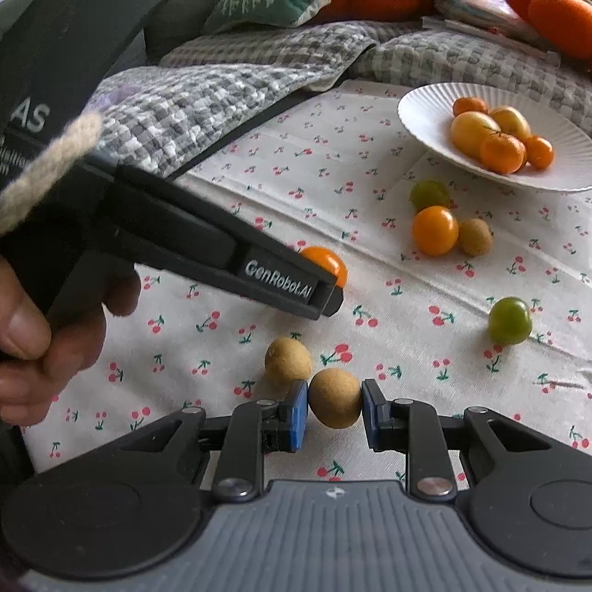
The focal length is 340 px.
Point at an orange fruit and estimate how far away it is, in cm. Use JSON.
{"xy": [433, 227], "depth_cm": 20.9}
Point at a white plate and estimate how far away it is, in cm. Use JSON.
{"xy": [578, 167], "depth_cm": 23.4}
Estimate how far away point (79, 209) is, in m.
0.062
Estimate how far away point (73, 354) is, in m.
0.090
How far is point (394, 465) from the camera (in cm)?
15.3
